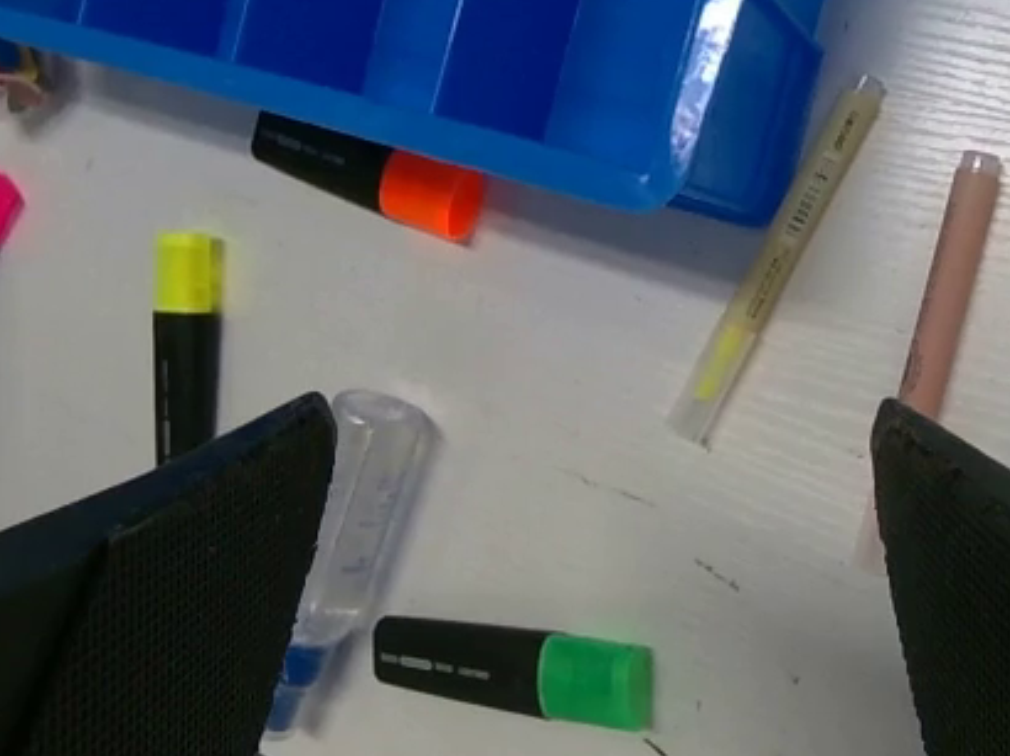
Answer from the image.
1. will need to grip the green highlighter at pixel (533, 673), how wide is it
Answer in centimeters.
2.6 centimeters.
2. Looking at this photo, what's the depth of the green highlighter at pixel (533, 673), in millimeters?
305 millimeters.
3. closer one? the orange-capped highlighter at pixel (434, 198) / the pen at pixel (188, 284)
The orange-capped highlighter.
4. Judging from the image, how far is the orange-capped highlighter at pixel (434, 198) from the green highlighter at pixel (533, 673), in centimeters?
15.9 centimeters.
